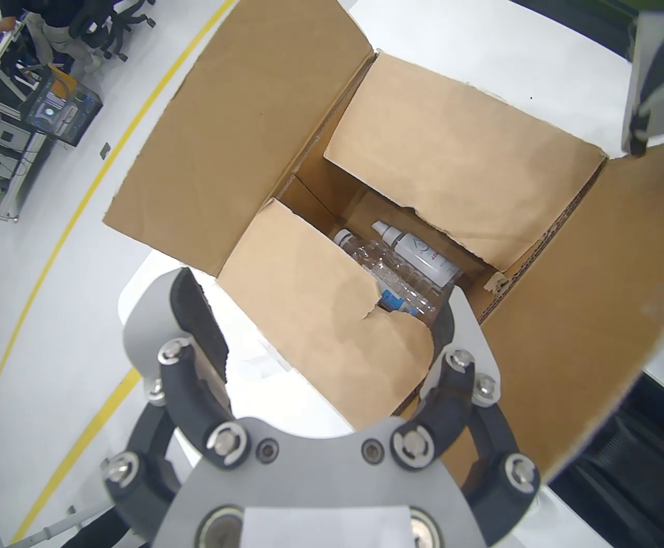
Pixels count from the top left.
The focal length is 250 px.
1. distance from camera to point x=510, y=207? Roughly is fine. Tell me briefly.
From the lens, point x=510, y=207 is about 20cm away.
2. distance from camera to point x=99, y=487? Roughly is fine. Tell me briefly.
From the lens, point x=99, y=487 is about 141cm away.
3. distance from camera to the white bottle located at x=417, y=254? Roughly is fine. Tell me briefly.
From the lens, the white bottle located at x=417, y=254 is about 34cm away.
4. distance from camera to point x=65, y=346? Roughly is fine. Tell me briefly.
From the lens, point x=65, y=346 is about 169cm away.
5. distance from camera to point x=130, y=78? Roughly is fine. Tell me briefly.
From the lens, point x=130, y=78 is about 184cm away.
